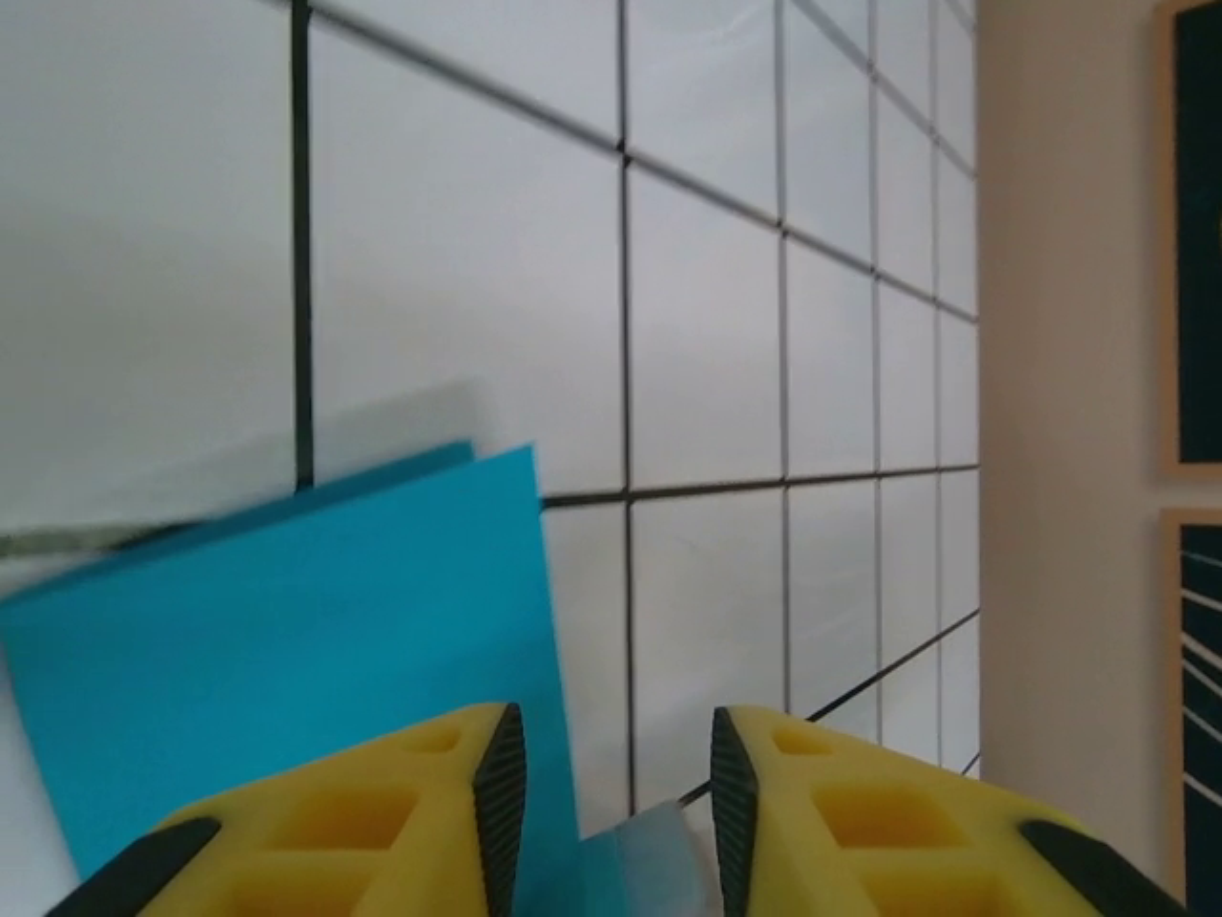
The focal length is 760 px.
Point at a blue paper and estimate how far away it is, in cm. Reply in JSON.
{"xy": [180, 677], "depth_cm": 12.5}
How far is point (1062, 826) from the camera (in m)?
0.06
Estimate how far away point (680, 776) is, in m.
0.24
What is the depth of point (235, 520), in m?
0.14
